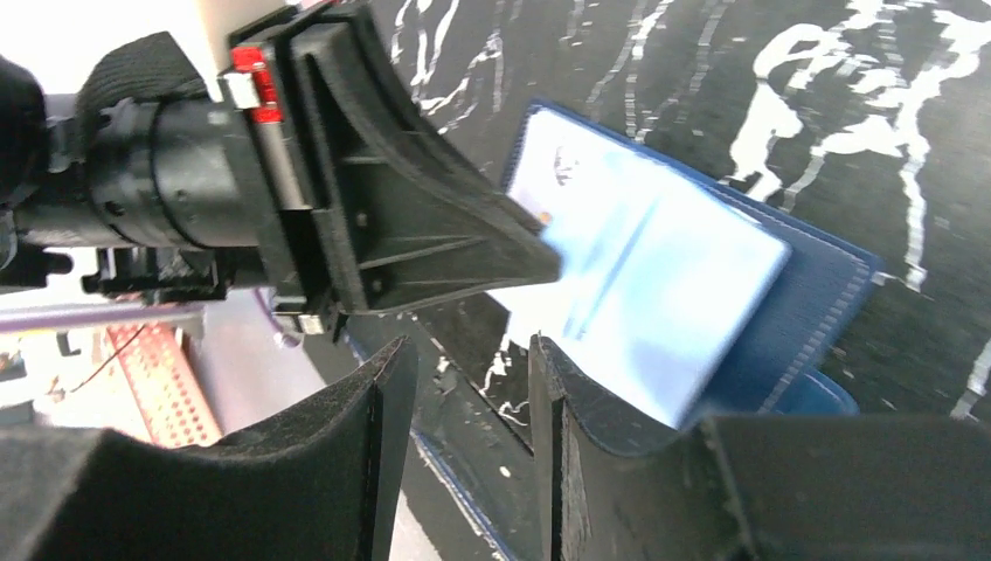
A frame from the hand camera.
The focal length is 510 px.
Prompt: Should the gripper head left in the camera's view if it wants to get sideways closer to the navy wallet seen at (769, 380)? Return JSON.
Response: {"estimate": "no"}

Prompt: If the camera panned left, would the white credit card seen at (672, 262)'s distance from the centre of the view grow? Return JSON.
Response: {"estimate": "yes"}

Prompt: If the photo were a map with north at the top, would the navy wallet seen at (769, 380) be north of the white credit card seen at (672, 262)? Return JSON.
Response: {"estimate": "no"}

